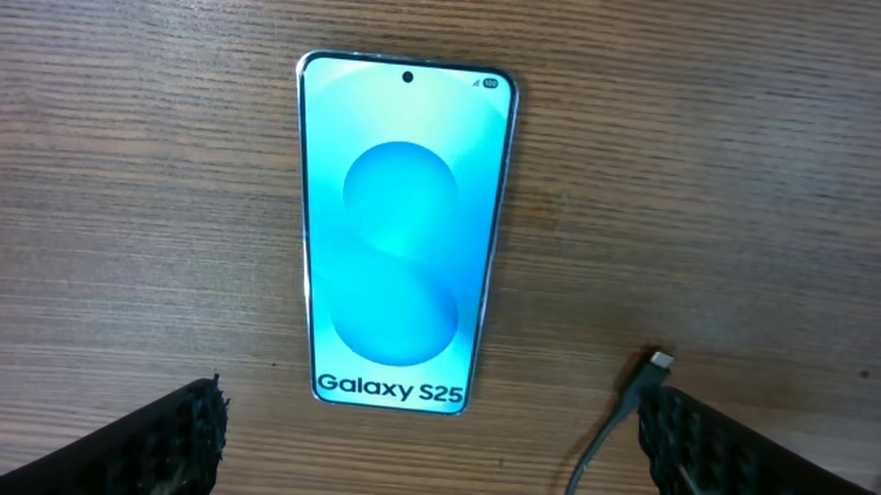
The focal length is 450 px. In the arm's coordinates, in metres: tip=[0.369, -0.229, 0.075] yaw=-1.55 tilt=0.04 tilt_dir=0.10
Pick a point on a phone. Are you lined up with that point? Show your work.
Phone: at (408, 117)
Spot straight below the gripper: (440, 256)
Offset right in the picture: about -0.010 m
Offset up in the picture: about 0.049 m
Picture right, in the arm's axes = (cos(yaw), sin(yaw)) = (cos(-1.55), sin(-1.55)) = (0.021, -1.000)
Picture up, in the arm's axes = (-sin(yaw), cos(yaw)) = (1.000, 0.021)
Move = offset right * picture right + offset up * picture up = -0.010 * (0.021, -1.000) + 0.049 * (1.000, 0.021) = (0.049, 0.011) m
Goal = tip + move = (0.369, -0.229) + (0.049, 0.011) = (0.418, -0.218) m
Distance to move = sqrt(0.049^2 + 0.011^2) = 0.050 m
Lined up (within 0.02 m)? 0.050 >= 0.02, so no
